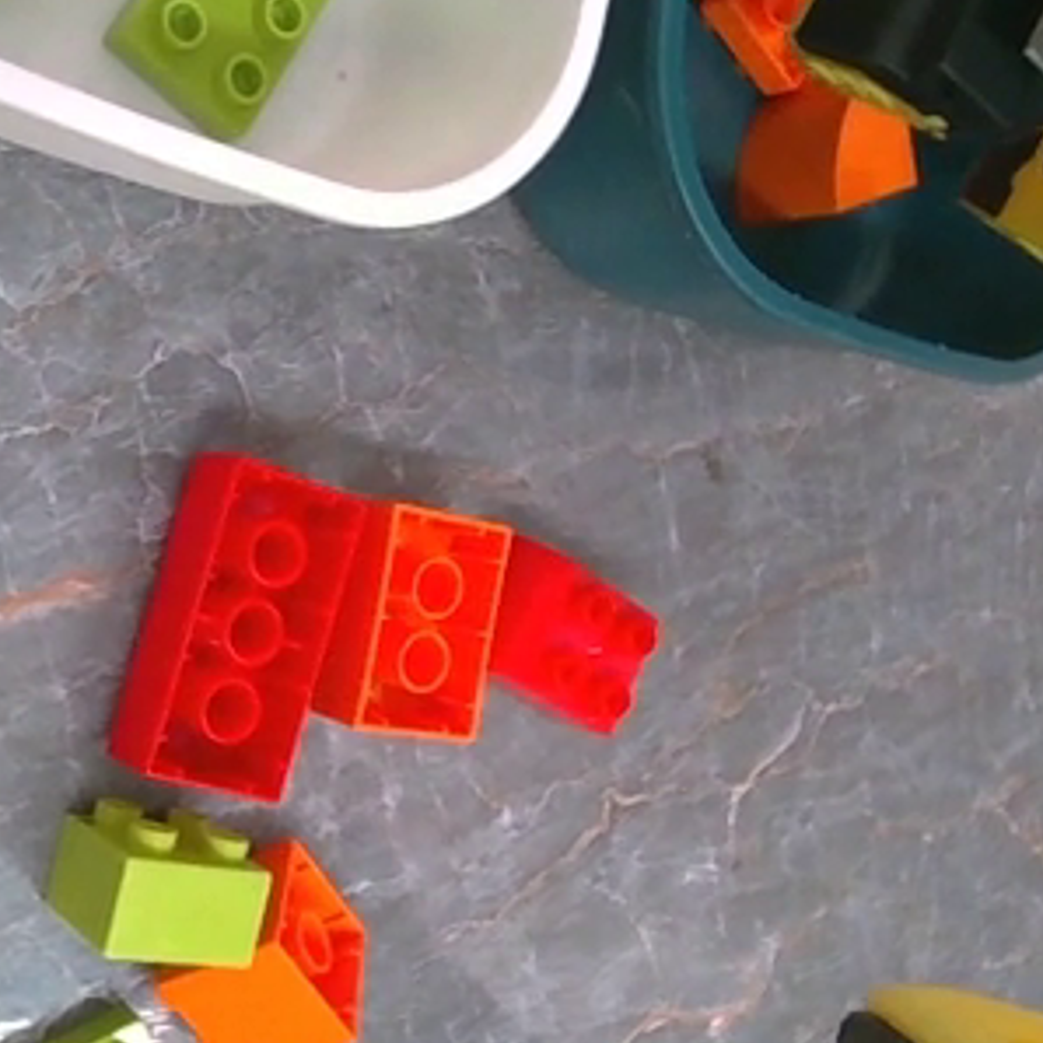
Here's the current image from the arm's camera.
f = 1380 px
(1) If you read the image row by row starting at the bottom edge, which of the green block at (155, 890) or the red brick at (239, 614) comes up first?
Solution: The green block
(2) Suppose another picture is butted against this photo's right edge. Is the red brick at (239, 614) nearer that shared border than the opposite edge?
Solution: No
